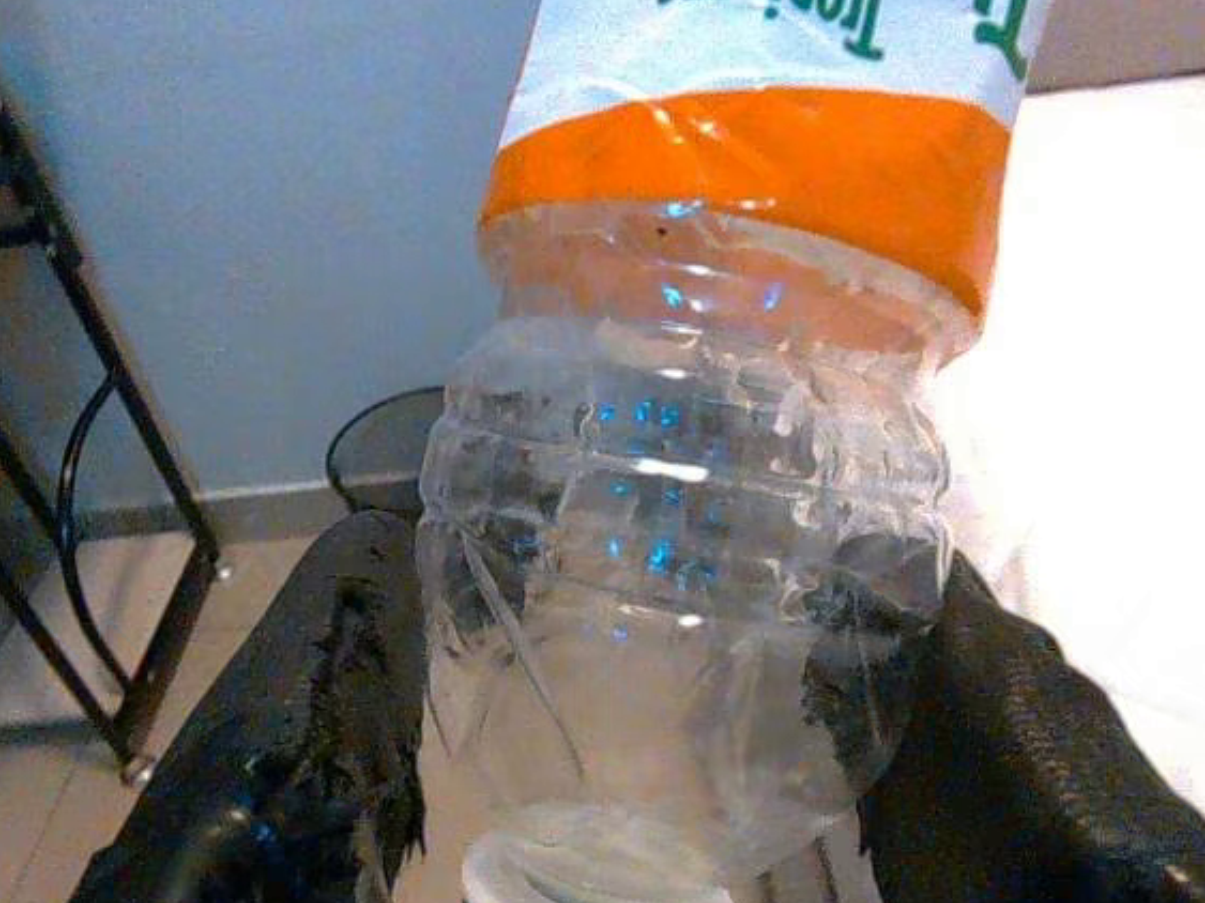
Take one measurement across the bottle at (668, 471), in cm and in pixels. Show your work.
Real size ≈ 4.5 cm
Edge pixels: (435, 428), (942, 522)
Apparent size = √((942 - 435)² + (522 - 428)²) = 516 px
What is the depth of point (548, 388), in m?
0.071
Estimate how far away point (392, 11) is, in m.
0.880
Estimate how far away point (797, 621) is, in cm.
6.8
